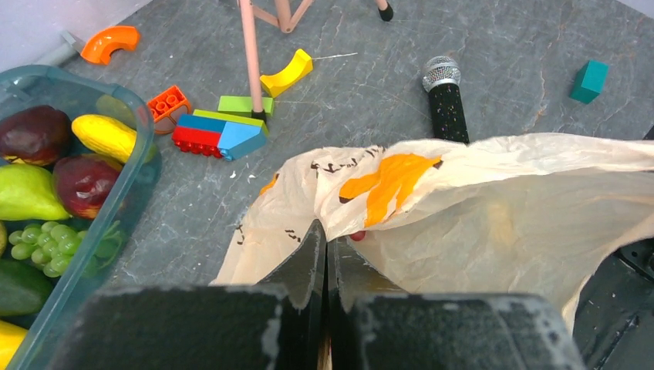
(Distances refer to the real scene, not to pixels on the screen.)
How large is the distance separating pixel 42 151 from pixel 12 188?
0.057 meters

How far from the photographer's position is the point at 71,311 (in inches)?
13.90

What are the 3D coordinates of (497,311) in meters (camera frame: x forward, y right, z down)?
(0.032, 0.016, 0.012)

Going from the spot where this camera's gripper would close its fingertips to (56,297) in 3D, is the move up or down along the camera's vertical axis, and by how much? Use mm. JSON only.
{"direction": "down", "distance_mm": 85}

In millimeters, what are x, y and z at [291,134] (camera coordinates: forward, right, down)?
(454, -56, -71)

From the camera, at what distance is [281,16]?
465mm

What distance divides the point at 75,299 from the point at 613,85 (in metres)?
0.721

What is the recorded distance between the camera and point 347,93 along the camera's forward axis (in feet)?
1.551

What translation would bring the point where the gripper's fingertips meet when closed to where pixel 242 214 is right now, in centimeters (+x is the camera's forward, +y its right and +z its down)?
(26.8, -11.0, 1.7)

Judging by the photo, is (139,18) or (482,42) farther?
(139,18)

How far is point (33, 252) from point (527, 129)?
62.1 cm

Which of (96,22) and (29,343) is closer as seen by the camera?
(29,343)

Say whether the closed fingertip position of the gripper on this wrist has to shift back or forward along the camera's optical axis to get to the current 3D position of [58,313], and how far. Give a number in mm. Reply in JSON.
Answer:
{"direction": "forward", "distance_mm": 158}

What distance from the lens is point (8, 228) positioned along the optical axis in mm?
407

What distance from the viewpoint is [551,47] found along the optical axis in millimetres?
485

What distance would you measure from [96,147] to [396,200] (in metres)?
0.439

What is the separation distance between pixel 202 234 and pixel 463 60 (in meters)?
0.434

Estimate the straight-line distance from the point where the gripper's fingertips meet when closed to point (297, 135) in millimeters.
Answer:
319

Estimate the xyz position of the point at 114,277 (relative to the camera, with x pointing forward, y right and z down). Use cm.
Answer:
(39.7, -26.1, 11.0)

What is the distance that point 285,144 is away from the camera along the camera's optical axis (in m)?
0.449

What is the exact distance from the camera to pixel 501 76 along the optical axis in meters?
0.471

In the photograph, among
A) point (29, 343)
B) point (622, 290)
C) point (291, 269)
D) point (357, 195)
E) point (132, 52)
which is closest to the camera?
point (291, 269)

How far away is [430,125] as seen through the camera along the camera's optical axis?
1.474 ft

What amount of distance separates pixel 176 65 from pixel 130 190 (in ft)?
0.750

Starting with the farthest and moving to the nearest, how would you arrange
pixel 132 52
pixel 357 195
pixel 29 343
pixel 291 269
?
pixel 132 52 → pixel 29 343 → pixel 357 195 → pixel 291 269

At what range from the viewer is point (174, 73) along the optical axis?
50.0 centimetres

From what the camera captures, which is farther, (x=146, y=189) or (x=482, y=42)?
(x=482, y=42)
